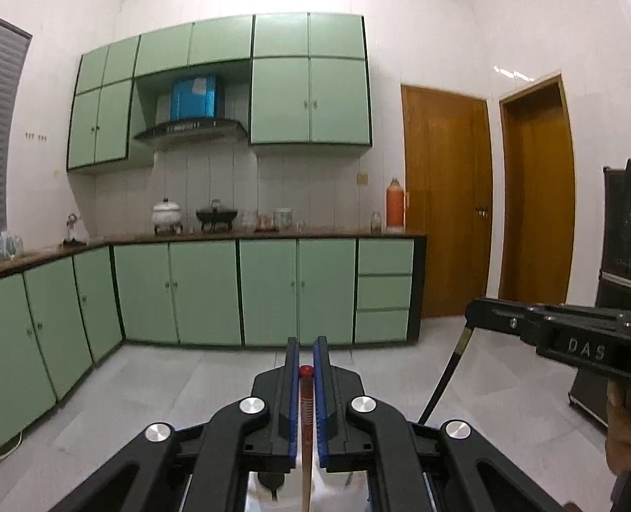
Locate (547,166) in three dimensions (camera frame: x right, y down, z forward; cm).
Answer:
(186.3, -73.3, 184.7)

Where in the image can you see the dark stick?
(446, 370)

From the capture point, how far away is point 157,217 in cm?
194.1

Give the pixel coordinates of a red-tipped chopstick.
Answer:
[306,431]

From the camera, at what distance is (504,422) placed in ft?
3.567

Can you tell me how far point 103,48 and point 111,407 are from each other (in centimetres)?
260.0

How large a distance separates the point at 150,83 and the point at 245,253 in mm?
1554

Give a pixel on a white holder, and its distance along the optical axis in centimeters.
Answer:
(335, 501), 27.7 centimeters

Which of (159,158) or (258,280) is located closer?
(258,280)

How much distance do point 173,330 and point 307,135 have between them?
5.159 ft

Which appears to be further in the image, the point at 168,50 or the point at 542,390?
the point at 168,50

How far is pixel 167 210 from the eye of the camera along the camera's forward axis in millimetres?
1962

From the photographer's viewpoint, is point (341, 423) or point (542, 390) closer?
point (341, 423)

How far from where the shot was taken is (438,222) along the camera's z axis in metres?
2.423

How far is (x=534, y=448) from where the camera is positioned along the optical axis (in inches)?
33.95

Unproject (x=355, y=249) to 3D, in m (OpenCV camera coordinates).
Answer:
(0.246, -0.040, 1.855)

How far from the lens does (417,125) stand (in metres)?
2.280

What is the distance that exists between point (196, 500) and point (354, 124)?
2017 millimetres

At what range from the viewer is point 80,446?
825 millimetres

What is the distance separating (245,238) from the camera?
181.1cm
